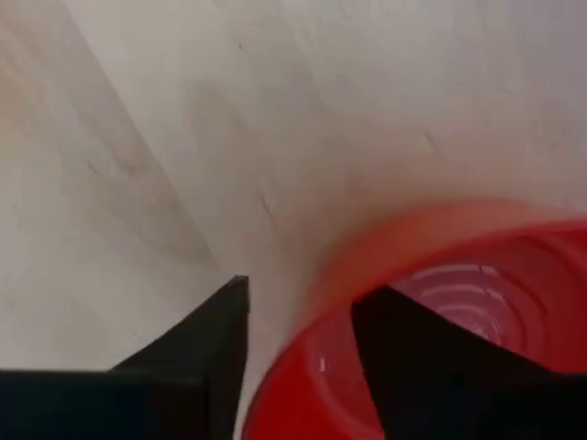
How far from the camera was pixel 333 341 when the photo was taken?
4.84 inches

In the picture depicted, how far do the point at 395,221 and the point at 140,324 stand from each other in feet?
0.294

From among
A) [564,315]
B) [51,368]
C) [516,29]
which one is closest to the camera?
[516,29]

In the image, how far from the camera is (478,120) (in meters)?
0.104

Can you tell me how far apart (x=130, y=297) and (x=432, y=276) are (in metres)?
0.094

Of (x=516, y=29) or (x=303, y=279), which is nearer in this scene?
(x=516, y=29)

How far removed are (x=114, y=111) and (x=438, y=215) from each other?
0.305 feet

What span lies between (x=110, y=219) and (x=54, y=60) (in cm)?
4.6

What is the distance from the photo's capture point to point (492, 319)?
0.120m

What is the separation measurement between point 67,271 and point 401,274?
0.343 ft

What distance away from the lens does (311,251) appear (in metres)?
0.119

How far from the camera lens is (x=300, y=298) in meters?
0.124

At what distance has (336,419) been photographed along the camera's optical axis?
131mm

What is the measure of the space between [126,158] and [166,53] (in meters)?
0.031

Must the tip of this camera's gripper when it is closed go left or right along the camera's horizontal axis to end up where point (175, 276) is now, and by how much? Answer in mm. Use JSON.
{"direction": "left", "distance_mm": 38}

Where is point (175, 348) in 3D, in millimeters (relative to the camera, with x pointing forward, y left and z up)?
(63, 19, -21)

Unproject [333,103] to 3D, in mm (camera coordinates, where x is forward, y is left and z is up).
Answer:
(103, -10, 30)

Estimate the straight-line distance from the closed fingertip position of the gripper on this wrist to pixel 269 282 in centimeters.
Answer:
1.6

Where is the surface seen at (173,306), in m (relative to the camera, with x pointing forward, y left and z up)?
(0.128, 0.040, -0.028)

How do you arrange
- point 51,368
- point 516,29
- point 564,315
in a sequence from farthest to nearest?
point 51,368
point 564,315
point 516,29

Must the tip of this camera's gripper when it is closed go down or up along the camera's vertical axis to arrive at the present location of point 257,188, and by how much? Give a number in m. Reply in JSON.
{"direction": "up", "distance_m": 0.028}

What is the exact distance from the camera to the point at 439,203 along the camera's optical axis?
0.368ft

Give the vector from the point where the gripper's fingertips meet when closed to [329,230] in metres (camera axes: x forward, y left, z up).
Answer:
(0.006, -0.009, 0.016)

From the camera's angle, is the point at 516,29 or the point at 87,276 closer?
the point at 516,29

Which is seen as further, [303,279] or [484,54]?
[303,279]

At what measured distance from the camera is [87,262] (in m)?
0.123

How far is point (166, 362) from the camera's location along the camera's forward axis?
0.192ft
